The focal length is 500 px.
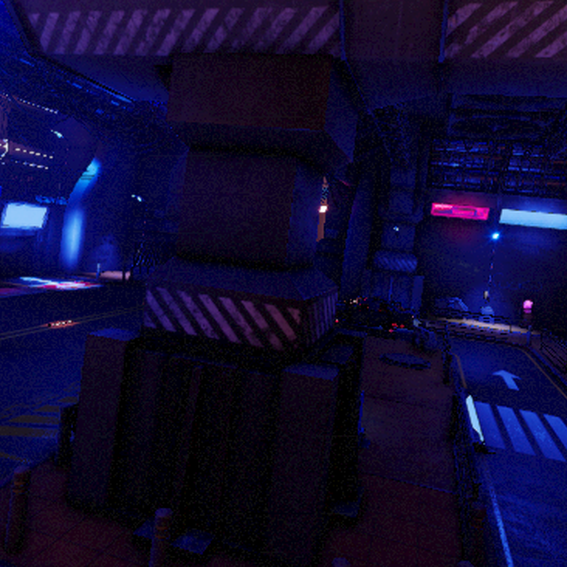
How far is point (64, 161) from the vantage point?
40.7 meters

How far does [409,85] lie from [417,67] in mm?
934

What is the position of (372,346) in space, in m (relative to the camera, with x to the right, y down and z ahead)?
(4.01, 2.64, 22.57)

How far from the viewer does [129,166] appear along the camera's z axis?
39340 millimetres

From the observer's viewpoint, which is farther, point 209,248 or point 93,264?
point 93,264

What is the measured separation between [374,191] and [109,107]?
18.7 meters

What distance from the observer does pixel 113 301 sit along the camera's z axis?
27.7 meters

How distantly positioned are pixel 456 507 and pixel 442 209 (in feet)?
91.3

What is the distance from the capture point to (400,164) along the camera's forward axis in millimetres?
31107

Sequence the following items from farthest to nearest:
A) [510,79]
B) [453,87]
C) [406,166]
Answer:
[406,166] > [453,87] > [510,79]

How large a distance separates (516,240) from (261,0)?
31.6m

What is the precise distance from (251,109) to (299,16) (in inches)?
61.6

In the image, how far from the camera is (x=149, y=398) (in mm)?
8076

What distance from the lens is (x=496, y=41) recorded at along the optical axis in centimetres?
639

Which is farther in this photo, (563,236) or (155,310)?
(563,236)

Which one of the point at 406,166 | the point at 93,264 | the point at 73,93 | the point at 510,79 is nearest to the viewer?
the point at 510,79

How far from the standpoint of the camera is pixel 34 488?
8751 millimetres

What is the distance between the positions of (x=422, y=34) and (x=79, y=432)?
7994 mm

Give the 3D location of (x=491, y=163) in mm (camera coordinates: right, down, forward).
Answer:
(13976, -8188, 32070)

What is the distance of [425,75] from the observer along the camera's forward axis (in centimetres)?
751

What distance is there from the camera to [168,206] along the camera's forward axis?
4033 centimetres

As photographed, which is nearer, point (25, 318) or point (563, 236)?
point (25, 318)

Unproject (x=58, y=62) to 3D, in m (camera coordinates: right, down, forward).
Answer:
(-4.34, -4.30, 9.23)
